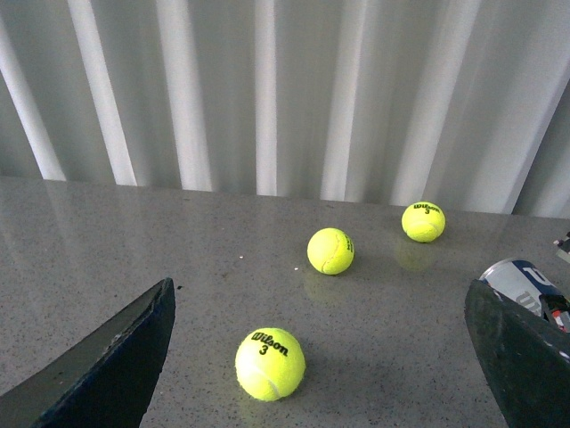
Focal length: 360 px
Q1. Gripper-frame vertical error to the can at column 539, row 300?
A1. The TCP, moving up or down in the gripper frame to center on the can at column 539, row 300, needs to go 0.158 meters down.

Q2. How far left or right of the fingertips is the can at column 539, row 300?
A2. 0.226 meters to the right to line up with the can at column 539, row 300.

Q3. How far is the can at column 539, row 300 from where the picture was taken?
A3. Estimated at 0.325 meters.

